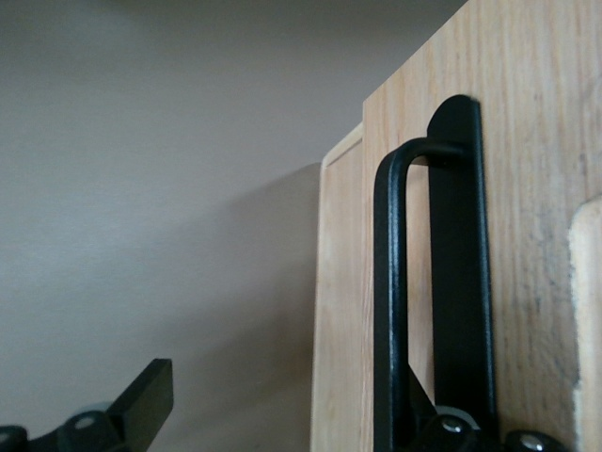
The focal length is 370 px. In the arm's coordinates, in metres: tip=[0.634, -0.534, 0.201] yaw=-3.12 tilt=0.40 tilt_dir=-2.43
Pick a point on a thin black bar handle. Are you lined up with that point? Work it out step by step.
Thin black bar handle: at (390, 283)
Spot straight below the gripper: (226, 302)
Offset right in the image: about 0.023 m
Offset up in the image: about 0.031 m
Image right, in the arm's axes = (cos(yaw), sin(yaw)) = (cos(-3.12), sin(-3.12)) = (-1.000, -0.022)
Image up, in the arm's axes = (-sin(yaw), cos(yaw)) = (0.022, -1.000)
Move = offset right * image right + offset up * image up = 0.023 * (-1.000, -0.022) + 0.031 * (0.022, -1.000) = (-0.022, -0.032) m
Goal = tip + move = (0.634, -0.534) + (-0.022, -0.032) = (0.612, -0.566) m
Length of the move = sqrt((-0.022)^2 + (-0.032)^2) = 0.039 m
Lined up (within 0.02 m)? 0.039 >= 0.02, so no
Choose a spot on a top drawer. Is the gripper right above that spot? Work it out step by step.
Top drawer: at (536, 141)
Spot straight below the gripper: (226, 302)
Offset right in the image: about 0.065 m
Offset up in the image: about 0.075 m
Image right, in the arm's axes = (cos(yaw), sin(yaw)) = (cos(-3.12), sin(-3.12)) = (-1.000, -0.022)
Image up, in the arm's axes = (-sin(yaw), cos(yaw)) = (0.022, -1.000)
Move = offset right * image right + offset up * image up = 0.065 * (-1.000, -0.022) + 0.075 * (0.022, -1.000) = (-0.063, -0.076) m
Goal = tip + move = (0.634, -0.534) + (-0.063, -0.076) = (0.571, -0.610) m
Length of the move = sqrt((-0.063)^2 + (-0.076)^2) = 0.099 m
Lined up (within 0.02 m)? 0.099 >= 0.02, so no
